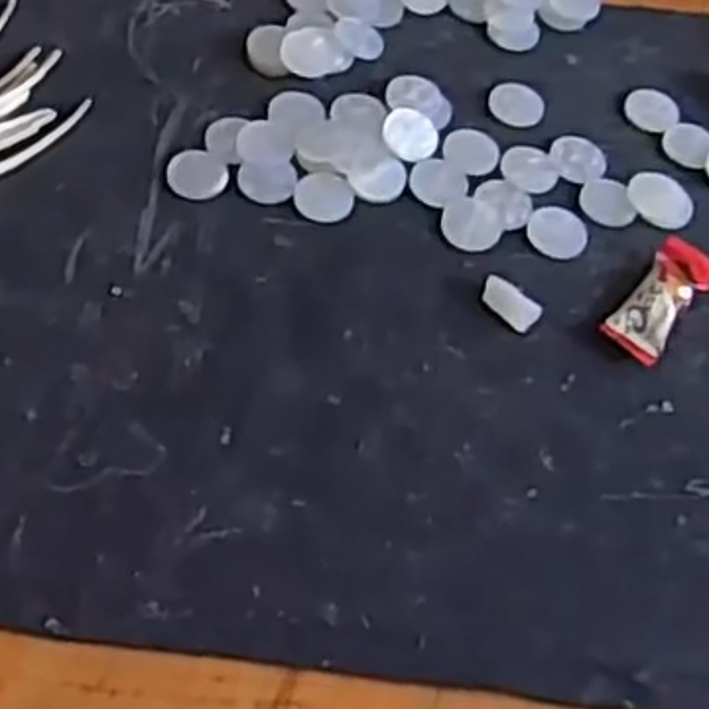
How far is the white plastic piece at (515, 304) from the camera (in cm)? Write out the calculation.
Edges: (484, 282), (536, 324)
True size ≈ 2.7 cm
Size in pixels = sqrt((536 - 484)^2 + (324 - 282)^2) = 67 px
Focal length ≈ 1190 px
Distance = focal length * true size / size in pixels = 1190 * 2.7 / 67 = 48.0 cm
